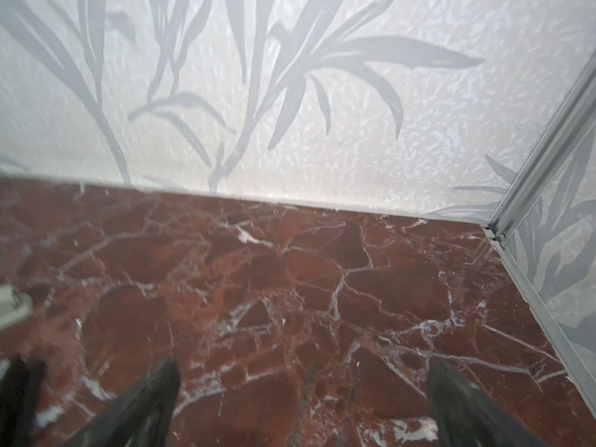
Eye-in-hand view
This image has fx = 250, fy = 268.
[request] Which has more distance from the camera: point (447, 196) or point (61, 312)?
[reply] point (447, 196)
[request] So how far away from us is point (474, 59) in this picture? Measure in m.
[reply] about 0.374 m
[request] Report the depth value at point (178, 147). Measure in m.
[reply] about 0.522 m
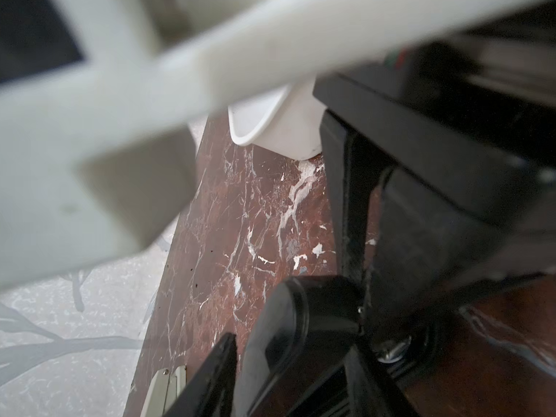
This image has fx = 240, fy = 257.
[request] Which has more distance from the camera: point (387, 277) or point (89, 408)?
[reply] point (89, 408)
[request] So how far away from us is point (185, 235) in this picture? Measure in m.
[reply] about 0.498 m
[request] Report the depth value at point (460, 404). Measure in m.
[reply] about 0.094 m
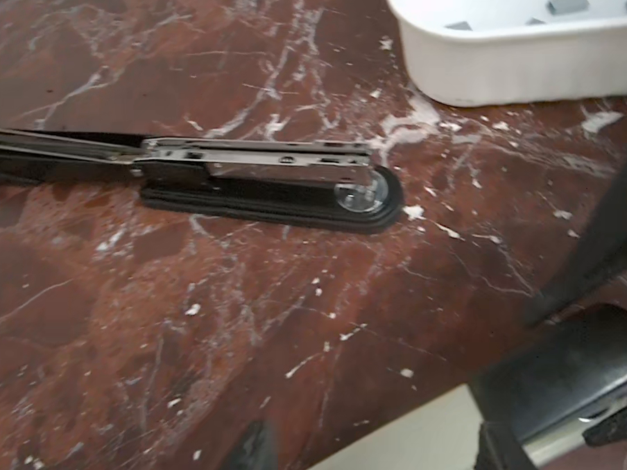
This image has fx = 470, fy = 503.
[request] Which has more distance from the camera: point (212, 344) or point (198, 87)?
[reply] point (198, 87)
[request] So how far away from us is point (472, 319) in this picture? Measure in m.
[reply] about 0.227 m
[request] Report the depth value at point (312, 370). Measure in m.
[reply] about 0.232 m
